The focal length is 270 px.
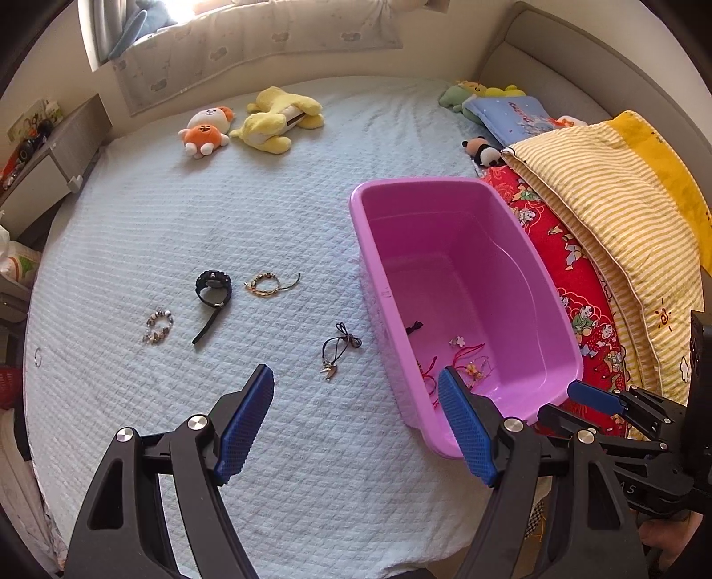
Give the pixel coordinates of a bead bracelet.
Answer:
(157, 327)

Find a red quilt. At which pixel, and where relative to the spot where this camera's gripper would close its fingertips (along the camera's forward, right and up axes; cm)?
(573,285), offset (18.9, 33.1, 5.4)

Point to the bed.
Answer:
(178, 222)

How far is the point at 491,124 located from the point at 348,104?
48.2cm

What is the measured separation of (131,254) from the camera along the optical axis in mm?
464

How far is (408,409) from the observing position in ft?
1.12

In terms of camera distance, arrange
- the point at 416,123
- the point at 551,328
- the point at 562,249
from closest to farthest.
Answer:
1. the point at 551,328
2. the point at 562,249
3. the point at 416,123

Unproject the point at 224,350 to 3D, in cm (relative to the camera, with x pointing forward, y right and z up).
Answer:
(41.2, -22.0, -8.7)

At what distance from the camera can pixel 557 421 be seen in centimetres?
13.6

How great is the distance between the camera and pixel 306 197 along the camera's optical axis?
56.1 centimetres

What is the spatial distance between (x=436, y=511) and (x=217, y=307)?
1.662 feet

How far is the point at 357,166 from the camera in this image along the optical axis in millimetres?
621

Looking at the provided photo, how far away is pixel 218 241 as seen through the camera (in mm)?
497

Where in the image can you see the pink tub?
(444, 186)

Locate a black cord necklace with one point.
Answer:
[339,350]

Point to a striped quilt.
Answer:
(601, 186)

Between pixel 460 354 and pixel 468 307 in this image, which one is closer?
pixel 460 354

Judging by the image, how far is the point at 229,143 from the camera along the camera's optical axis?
630mm

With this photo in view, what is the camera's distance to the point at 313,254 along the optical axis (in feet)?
1.66

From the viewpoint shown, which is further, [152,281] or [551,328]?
[152,281]

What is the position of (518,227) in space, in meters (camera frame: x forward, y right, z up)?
(0.352, 0.246, 0.106)

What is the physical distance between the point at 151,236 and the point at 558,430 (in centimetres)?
73.8

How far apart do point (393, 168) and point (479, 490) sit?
0.72m
